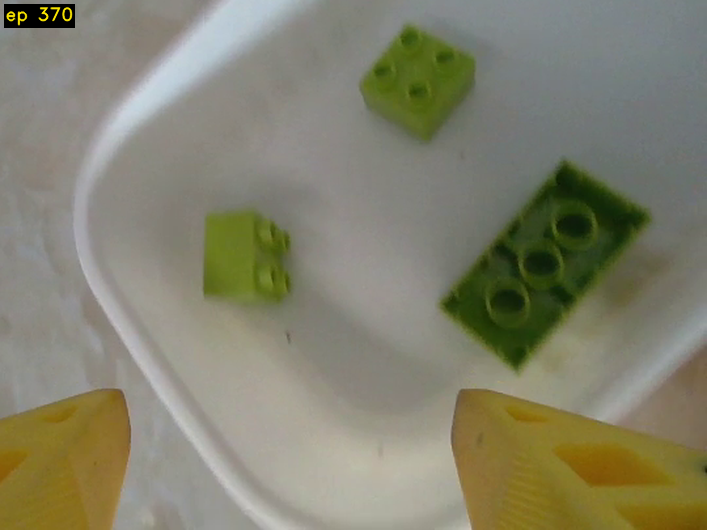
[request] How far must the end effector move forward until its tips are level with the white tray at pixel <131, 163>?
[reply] 10.7 cm
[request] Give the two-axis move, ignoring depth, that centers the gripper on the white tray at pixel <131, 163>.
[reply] 5.6 cm left, 1.1 cm up
